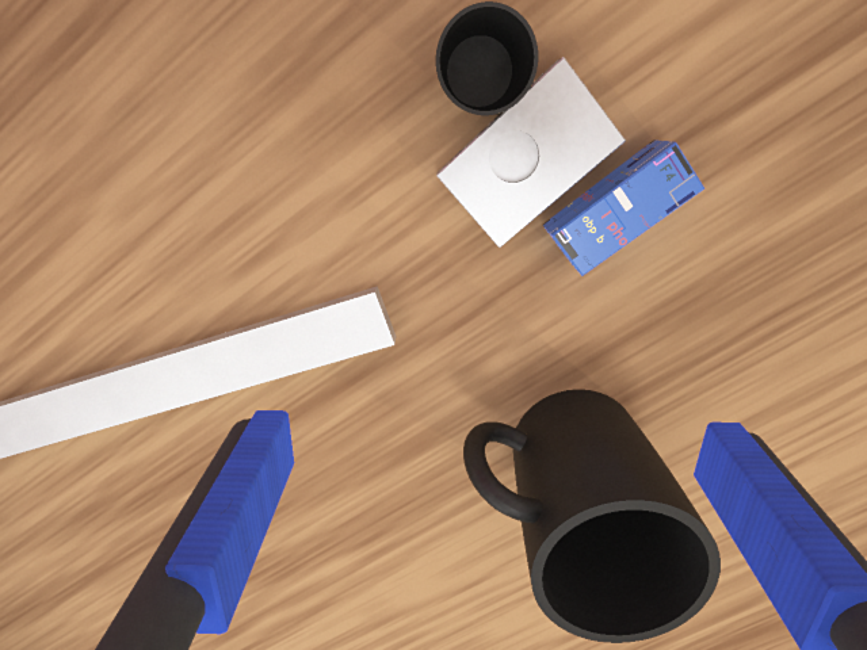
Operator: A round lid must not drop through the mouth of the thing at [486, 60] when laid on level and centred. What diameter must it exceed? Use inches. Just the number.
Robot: 1.3
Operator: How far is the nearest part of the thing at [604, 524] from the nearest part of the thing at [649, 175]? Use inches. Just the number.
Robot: 2.7
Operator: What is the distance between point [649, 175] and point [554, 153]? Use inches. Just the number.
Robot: 1.6
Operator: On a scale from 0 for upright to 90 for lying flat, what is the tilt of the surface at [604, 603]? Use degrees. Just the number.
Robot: 0
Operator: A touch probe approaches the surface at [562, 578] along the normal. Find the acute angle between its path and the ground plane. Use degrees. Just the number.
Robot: 1
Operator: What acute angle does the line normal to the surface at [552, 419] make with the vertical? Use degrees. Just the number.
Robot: 87
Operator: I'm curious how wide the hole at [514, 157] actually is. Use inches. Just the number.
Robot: 0.8
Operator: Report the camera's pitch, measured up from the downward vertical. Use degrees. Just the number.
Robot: 21
